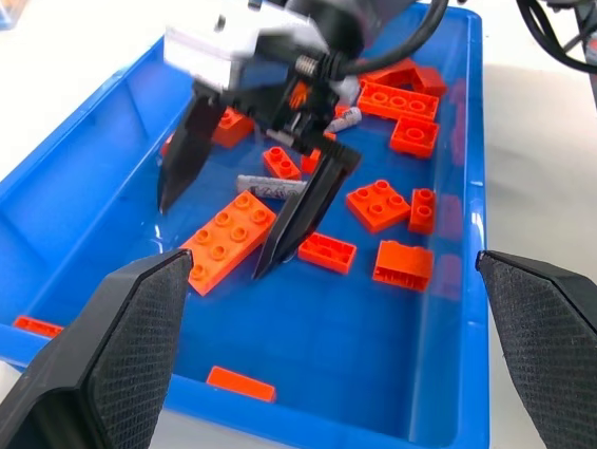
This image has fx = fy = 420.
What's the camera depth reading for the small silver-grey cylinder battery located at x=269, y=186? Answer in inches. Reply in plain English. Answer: The small silver-grey cylinder battery located at x=269, y=186 sits about 10.4 inches away.
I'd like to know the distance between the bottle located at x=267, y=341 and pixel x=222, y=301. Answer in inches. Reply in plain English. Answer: I can't spot any bottle.
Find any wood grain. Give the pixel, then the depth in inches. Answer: I don't see the wood grain anywhere in the frame.
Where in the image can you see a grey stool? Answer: I don't see the grey stool anywhere in the frame.
